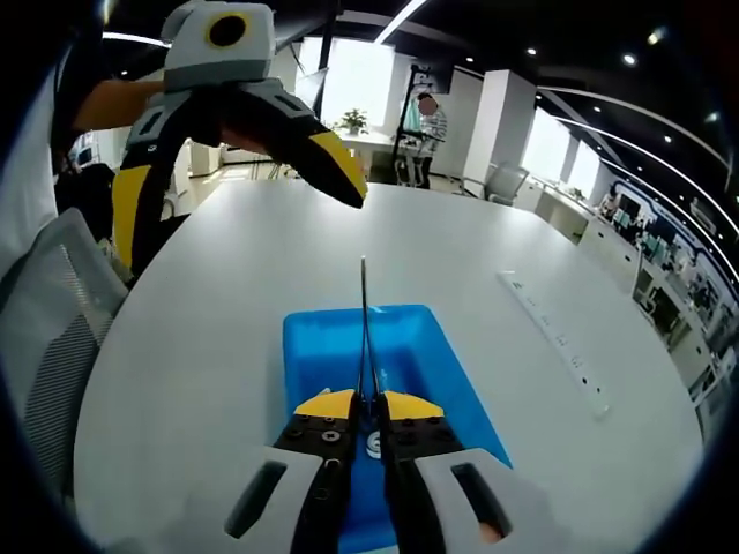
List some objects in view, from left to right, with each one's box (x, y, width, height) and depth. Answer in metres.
1. blue plastic tray: [283, 306, 227, 247], 0.216 m
2. green potted plant: [338, 108, 29, 27], 2.590 m
3. small metal ring: [366, 431, 15, 28], 0.147 m
4. gray mesh chair: [463, 163, 66, 44], 2.023 m

